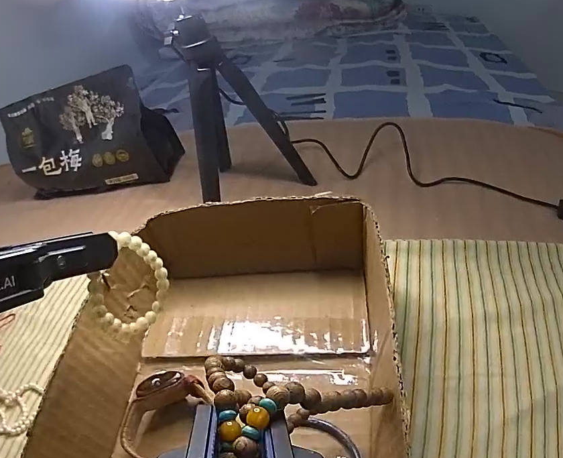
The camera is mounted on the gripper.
> How far is point (466, 124) to point (295, 85) in centimeters?
33.0
> Which of these is closer to the viewer: point (466, 124) or point (293, 163)?
point (293, 163)
> Give me the depth of point (295, 85). In centimeters, please.
70.5
> Tell me how far into the scene point (38, 158) sits, measured from the camera. In centimeters, please.
47.2
> Give the 3D distance separating point (293, 163) and point (346, 49). In centimeters, please.
58.9
> Which would the camera see as farther away: point (346, 49) or point (78, 369)?
point (346, 49)
> From point (38, 158), how far is point (78, 369) in centimeters?
38.0
